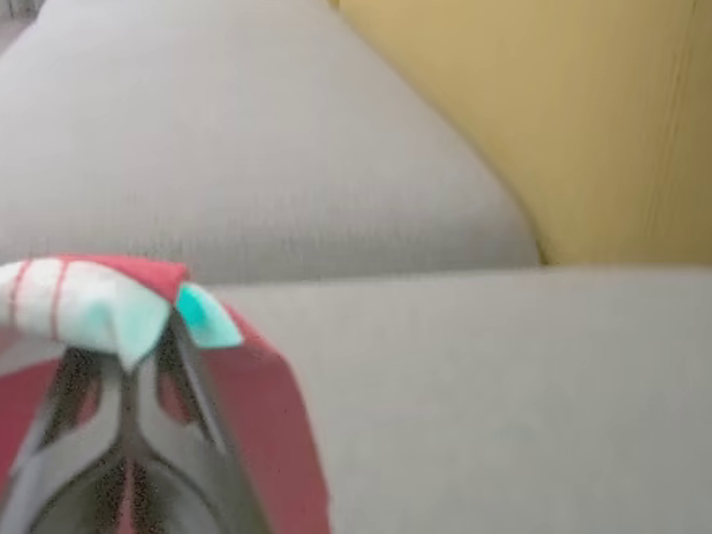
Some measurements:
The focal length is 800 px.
i need the depth for point <397, 419>
Looking through the camera, point <397, 419> is about 34.6 cm away.
i need the depth for point <584, 81>
Looking through the camera, point <584, 81> is about 61.8 cm away.
i need the depth for point <686, 68>
Looking through the camera, point <686, 68> is about 55.4 cm away.
i need the depth for point <329, 343>
Looking through the camera, point <329, 343> is about 39.7 cm away.
